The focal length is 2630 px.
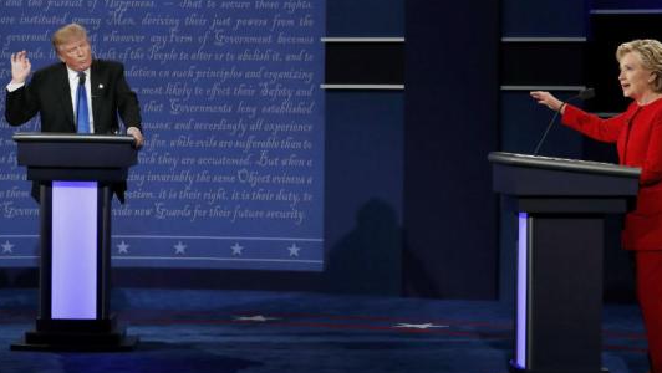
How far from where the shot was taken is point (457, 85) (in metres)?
15.9

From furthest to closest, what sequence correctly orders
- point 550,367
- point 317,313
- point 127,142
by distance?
point 317,313 > point 127,142 > point 550,367

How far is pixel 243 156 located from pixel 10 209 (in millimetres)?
1479

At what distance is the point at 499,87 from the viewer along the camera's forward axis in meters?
15.8

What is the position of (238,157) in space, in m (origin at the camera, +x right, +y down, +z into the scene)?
(-0.58, -0.18, 16.34)

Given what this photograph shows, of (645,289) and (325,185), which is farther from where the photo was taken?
(325,185)

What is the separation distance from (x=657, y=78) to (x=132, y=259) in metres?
7.01

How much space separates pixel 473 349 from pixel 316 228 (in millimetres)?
3995

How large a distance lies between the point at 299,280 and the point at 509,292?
1378 mm

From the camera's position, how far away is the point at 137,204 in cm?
1636

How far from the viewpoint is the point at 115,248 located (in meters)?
16.3

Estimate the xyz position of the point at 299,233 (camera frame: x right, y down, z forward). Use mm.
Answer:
(-197, 290, 16329)

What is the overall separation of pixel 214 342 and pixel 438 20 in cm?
395

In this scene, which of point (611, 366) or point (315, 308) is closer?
point (611, 366)

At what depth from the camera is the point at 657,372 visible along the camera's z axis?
991 cm

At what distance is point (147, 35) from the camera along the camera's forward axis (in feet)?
53.4

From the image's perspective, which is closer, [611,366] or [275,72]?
[611,366]

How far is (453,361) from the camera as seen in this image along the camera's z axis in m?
11.8

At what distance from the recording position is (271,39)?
1626cm

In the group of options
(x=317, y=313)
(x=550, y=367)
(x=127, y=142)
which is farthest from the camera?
(x=317, y=313)

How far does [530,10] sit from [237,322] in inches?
118

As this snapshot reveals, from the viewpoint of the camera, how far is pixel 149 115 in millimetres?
16295

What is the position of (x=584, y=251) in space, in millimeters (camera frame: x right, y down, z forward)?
(917, 237, 9525)
